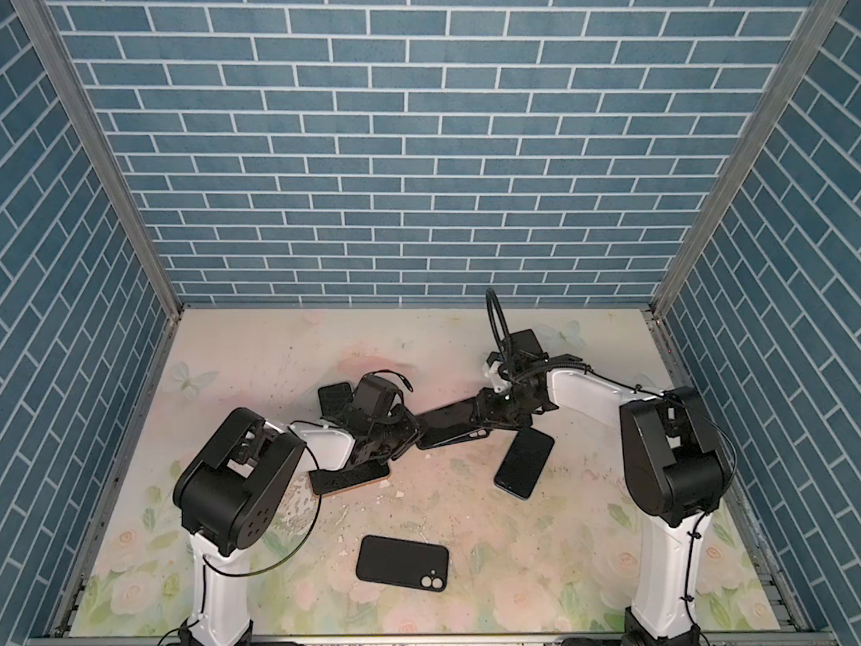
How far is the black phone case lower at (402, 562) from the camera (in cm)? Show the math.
Endpoints: (357, 555), (447, 570)
Real size ≈ 15.4 cm
Size in pixels = √((447 - 357)² + (570 - 555)²) = 91 px
Focal length ≈ 510 px
Distance from the camera = focal length · real size / size in pixels = 510 · 15.4 / 91 = 86.3 cm
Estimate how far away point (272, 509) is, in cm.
54.8
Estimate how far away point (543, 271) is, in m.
1.199
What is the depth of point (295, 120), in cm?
92.3
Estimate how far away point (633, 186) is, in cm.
103.1
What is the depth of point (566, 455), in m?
0.980
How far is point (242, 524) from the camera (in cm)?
50.8
